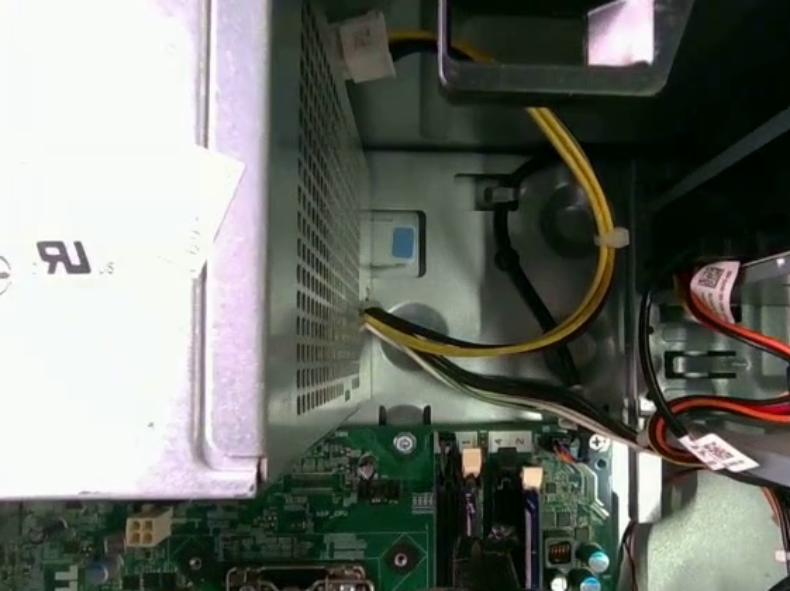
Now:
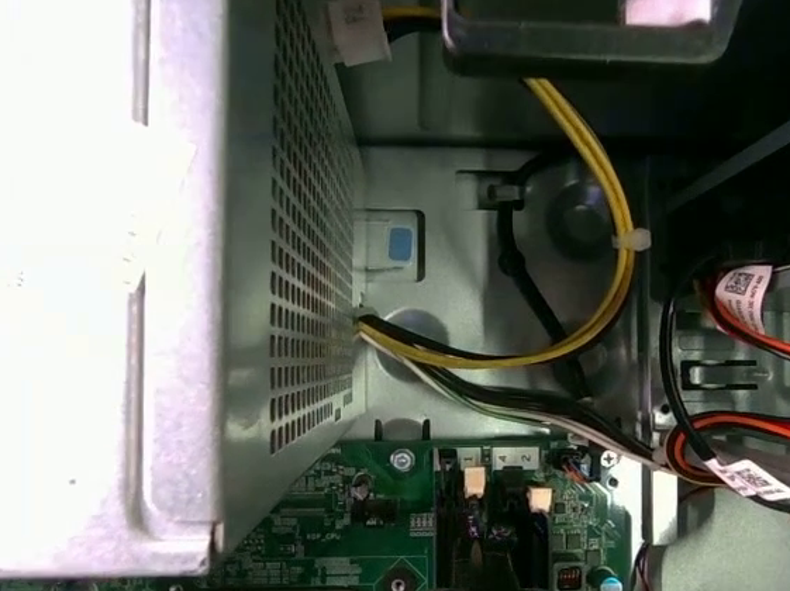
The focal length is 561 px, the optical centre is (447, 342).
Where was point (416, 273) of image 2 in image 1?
[417, 269]
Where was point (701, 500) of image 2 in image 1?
[685, 481]
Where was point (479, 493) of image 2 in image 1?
[476, 472]
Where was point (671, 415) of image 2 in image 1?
[655, 402]
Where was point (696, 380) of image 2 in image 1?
[679, 369]
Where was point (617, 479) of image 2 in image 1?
[605, 461]
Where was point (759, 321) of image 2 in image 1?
[729, 312]
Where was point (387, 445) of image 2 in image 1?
[391, 429]
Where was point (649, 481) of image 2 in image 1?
[635, 463]
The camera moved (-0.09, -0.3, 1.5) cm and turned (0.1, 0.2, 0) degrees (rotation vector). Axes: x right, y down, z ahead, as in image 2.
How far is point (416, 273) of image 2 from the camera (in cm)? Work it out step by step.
In image 1: (417, 269)
Lens distortion: small
With the camera's turn undone = (417, 269) rotated by (-0.1, -0.2, 0) degrees = (415, 270)
Shift in y = 270 − 273 = -3 px, too small to triangulate
Depth ≈ 20.7 cm
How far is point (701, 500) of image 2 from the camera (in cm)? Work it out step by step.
In image 1: (685, 481)
Lens distortion: small
With the camera's turn undone = (685, 481) rotated by (-0.1, -0.2, 0) degrees = (683, 482)
Shift in x = 683 − 701 = -18 px
Pixels from centre = 683 − 447 = 236 px
Depth = (focal length × move right − pixels from centre × move ahead) / shift = (561 × (-0.09) − 236 × 1.5) / (-18) = (-50.49 − 354) / (-18) = -404.49 / (-18) = 22.5 cm
